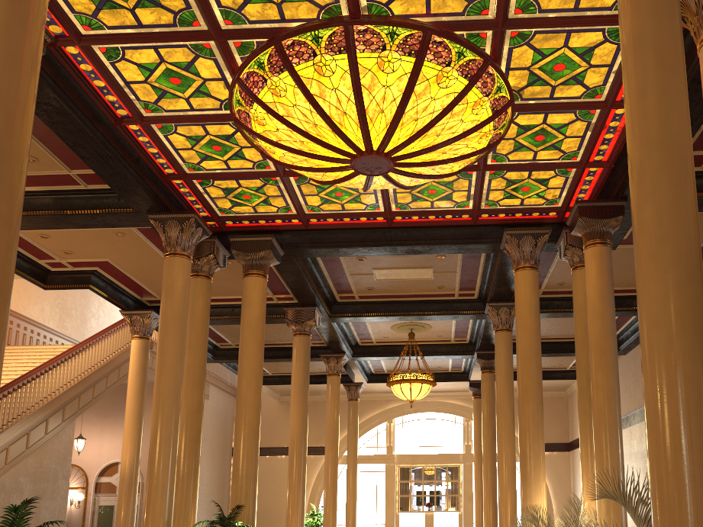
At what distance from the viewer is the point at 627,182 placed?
815 cm

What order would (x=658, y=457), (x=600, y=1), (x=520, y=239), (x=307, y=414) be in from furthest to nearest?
1. (x=307, y=414)
2. (x=520, y=239)
3. (x=600, y=1)
4. (x=658, y=457)

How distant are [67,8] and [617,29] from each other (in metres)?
4.73

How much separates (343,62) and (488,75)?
139 cm

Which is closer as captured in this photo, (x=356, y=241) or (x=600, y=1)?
(x=600, y=1)

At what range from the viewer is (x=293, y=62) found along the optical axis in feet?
21.1

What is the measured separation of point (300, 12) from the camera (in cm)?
615

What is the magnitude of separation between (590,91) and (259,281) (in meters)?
5.13

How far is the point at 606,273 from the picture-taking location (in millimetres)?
8344

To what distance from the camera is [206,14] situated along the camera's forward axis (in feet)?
20.2

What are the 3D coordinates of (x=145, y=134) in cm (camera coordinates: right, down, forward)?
(-231, -140, 807)

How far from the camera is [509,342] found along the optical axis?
12.5 m

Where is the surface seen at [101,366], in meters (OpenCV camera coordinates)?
(-5.76, 2.43, 15.84)

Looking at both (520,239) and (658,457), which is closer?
(658,457)

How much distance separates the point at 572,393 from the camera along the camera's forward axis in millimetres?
23389

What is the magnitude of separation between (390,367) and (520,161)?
40.8 feet

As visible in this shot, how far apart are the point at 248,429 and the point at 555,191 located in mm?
5252

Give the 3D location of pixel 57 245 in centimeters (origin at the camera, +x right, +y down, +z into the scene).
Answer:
(-467, -24, 1129)

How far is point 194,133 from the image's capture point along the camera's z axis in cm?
801

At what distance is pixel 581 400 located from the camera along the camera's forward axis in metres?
8.66

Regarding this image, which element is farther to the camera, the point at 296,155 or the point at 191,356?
the point at 191,356

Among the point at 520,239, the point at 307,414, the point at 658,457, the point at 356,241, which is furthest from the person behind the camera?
the point at 307,414

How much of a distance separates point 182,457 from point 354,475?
11645 mm
